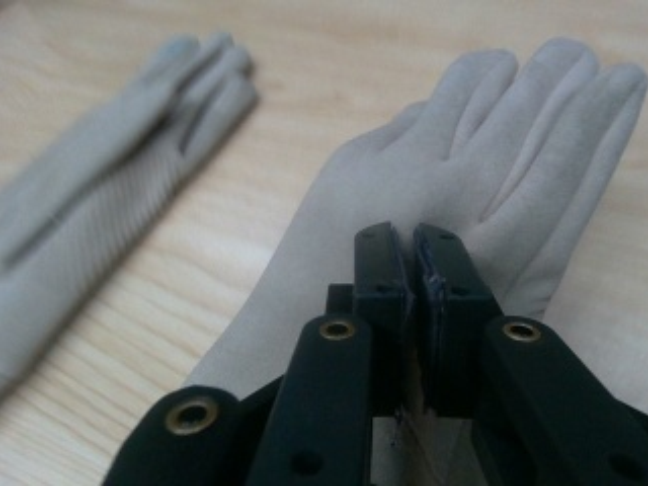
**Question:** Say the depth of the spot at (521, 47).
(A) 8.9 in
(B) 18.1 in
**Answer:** A

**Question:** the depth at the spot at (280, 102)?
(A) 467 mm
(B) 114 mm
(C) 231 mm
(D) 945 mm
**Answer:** C

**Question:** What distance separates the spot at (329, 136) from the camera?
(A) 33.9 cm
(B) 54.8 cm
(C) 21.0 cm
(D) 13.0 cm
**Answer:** C

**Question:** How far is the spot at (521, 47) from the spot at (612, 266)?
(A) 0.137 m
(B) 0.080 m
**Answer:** A

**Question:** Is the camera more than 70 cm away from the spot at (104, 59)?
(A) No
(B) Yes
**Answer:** A

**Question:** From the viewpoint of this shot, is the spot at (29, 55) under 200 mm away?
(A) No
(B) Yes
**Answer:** A

